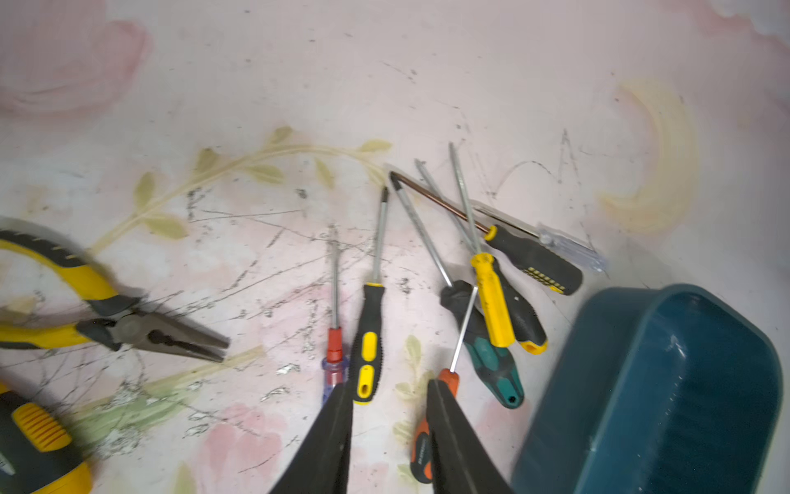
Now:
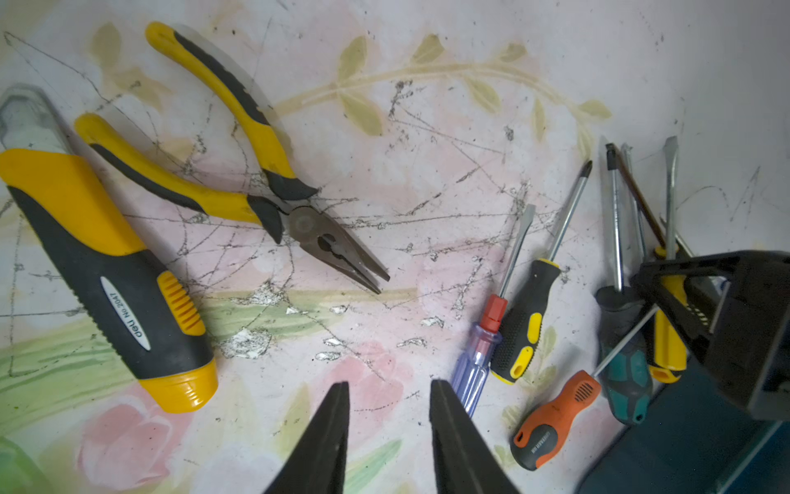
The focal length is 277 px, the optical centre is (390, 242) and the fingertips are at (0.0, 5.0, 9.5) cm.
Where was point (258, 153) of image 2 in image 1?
[77, 289]
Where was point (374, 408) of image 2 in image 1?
[258, 465]
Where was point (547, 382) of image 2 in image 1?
[427, 388]
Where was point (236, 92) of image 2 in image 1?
[46, 253]
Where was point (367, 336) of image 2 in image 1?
[228, 401]
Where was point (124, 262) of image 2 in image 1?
out of view
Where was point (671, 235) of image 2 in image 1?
[471, 225]
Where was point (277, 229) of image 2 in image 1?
[108, 340]
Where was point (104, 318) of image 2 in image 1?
out of view
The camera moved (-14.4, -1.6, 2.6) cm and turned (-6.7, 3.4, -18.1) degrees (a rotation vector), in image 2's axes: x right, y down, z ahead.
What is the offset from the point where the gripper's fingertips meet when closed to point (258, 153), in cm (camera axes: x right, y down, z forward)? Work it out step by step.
Same point in image 1: (77, 289)
Lens distortion: small
With the camera's turn undone = (77, 289) rotated by (6.7, -3.4, 18.1) degrees = (40, 149)
Shift in x = 40 − 258 = -218 px
Pixels from centre = 40 − 390 = -350 px
Depth = (focal length × move right − pixels from centre × move ahead) ÷ shift = (277 × (-14.4) − (-350) × 2.6) ÷ (-218) = (-3988.8 − (-910)) ÷ (-218) = -3078.8 ÷ (-218) = 14.1 cm
Right of the camera ≈ -6.7 cm
Down from the camera ≈ -4.2 cm
Offset = (right, down, depth) − fingertips = (-6.7, -4.2, 14.1) − (0.0, 5.0, 9.5) = (-6.7, -9.2, 4.6) cm
Would the fingertips close on that exact spot? no
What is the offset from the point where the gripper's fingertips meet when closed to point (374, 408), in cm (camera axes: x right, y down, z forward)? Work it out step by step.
Same point in image 1: (258, 465)
Lens distortion: small
With the camera's turn undone = (258, 465) rotated by (6.7, -3.4, 18.1) degrees = (192, 372)
Shift in x = 192 − 374 = -182 px
Pixels from centre = 192 − 390 = -198 px
Depth = (focal length × move right − pixels from centre × move ahead) ÷ shift = (277 × (-14.4) − (-198) × 2.6) ÷ (-182) = (-3988.8 − (-514.8)) ÷ (-182) = -3474 ÷ (-182) = 19.1 cm
Right of the camera ≈ -1.1 cm
Down from the camera ≈ 10.8 cm
Offset = (right, down, depth) − fingertips = (-1.1, 10.8, 19.1) − (0.0, 5.0, 9.5) = (-1.1, 5.8, 9.6) cm
Would the fingertips close on that exact spot? no
